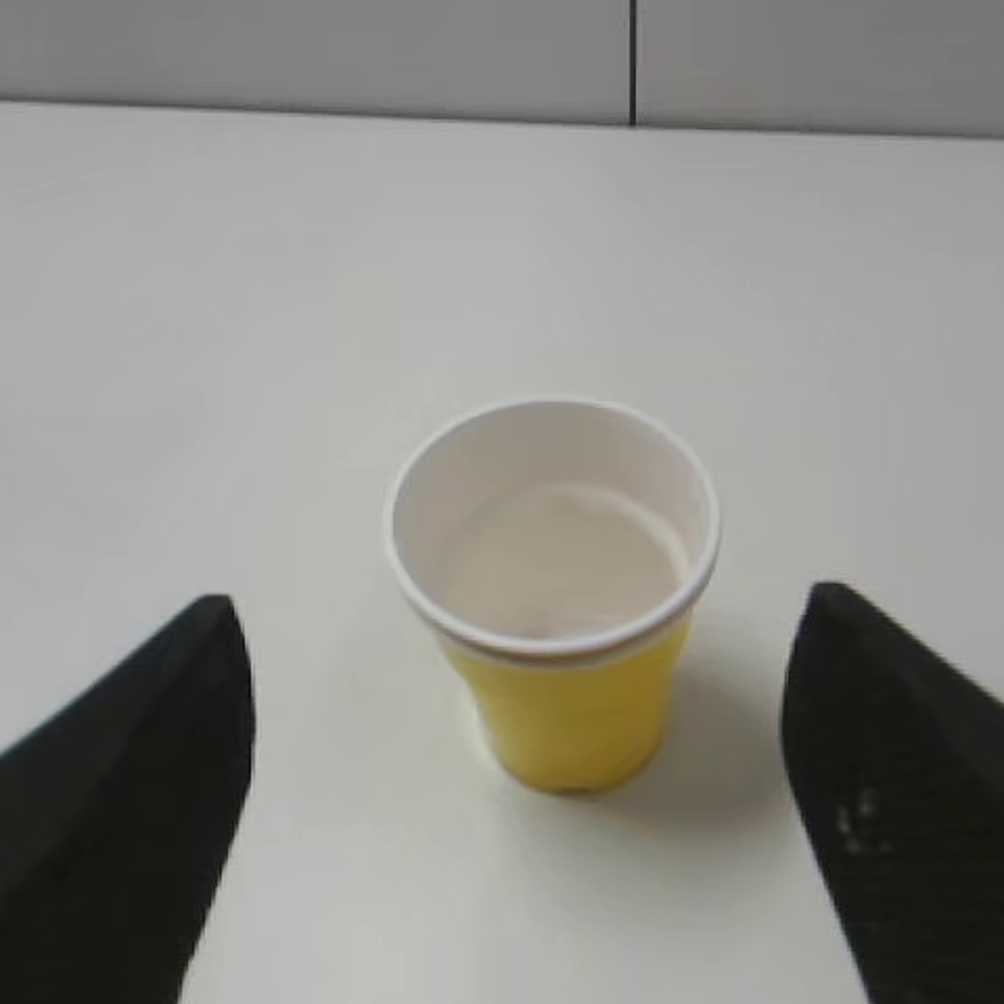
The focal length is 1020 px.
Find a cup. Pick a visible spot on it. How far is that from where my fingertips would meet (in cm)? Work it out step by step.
Where the fingertips would meet: at (523, 679), depth: about 12.1 cm
Cup: at (555, 523), depth: about 25.2 cm
Forward = object depth - fingertip depth = 25.2 - 12.1 = 13.1 cm
Right of the fingertips: about 0.7 cm
Down from the fingertips: about -1.1 cm
Total distance = sqrt(forward^2 + right^2 + down^2) = sqrt(13.1^2 + 0.7^2 + (-1.1)^2) = 13.2 cm
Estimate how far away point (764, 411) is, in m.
0.338
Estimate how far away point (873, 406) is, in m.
0.334
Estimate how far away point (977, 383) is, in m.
0.338
